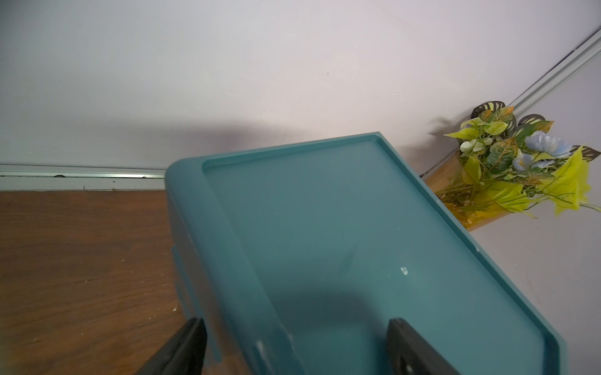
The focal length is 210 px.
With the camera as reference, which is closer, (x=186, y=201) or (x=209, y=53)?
(x=186, y=201)

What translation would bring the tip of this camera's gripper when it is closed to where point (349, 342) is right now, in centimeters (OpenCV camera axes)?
(2.1, 0.9, -0.2)

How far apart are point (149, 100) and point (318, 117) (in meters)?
0.237

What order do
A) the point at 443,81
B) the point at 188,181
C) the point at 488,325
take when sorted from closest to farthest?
the point at 188,181, the point at 488,325, the point at 443,81

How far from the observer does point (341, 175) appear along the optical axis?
0.155 metres

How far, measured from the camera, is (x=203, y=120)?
295 mm

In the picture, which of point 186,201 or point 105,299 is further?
point 105,299

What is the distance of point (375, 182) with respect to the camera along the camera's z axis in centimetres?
16.7

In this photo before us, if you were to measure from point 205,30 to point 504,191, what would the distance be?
0.557 meters

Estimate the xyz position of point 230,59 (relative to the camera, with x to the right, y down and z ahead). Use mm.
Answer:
(-82, -152, 246)

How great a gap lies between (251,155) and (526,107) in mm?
713

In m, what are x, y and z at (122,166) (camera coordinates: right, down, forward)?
(-0.264, -0.045, 0.312)

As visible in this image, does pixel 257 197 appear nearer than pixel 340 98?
Yes

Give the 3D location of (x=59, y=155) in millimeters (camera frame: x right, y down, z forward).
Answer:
(-311, -53, 271)

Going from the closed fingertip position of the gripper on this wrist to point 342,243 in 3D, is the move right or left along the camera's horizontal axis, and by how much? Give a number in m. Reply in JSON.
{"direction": "right", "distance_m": 0.024}

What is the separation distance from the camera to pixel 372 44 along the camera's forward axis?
285 mm

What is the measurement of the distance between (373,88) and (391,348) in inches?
13.87

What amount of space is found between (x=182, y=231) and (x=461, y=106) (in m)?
0.576

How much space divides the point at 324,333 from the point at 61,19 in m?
0.307

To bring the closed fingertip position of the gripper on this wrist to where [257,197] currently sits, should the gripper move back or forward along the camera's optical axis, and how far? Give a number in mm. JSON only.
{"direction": "forward", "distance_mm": 20}

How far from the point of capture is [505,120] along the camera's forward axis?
419mm

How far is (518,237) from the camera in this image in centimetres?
54.9

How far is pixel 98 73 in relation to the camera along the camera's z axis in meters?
0.218

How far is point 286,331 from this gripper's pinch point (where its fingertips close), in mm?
12

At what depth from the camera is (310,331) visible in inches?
3.52

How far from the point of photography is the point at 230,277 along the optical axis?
8.0 cm

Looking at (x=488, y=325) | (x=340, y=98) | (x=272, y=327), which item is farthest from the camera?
(x=340, y=98)
